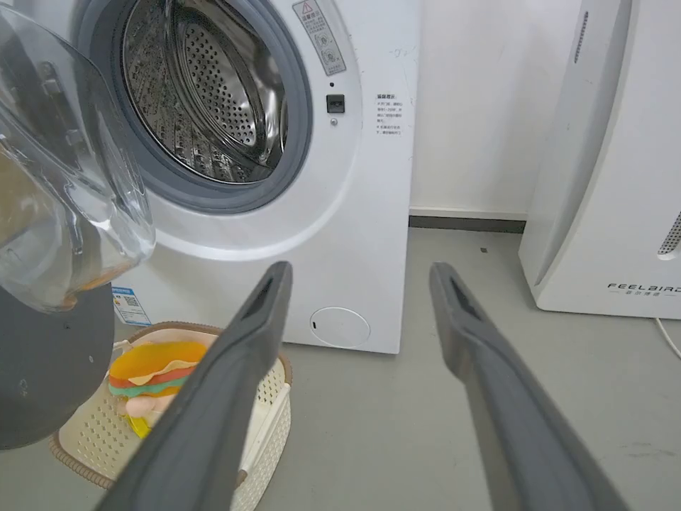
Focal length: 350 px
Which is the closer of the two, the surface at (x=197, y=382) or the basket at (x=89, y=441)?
the surface at (x=197, y=382)
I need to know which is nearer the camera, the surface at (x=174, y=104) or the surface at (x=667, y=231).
the surface at (x=667, y=231)
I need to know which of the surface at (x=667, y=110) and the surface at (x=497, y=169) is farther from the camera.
the surface at (x=497, y=169)
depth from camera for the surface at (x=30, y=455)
approximately 591 millimeters
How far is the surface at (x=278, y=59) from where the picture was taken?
approximately 416 millimeters
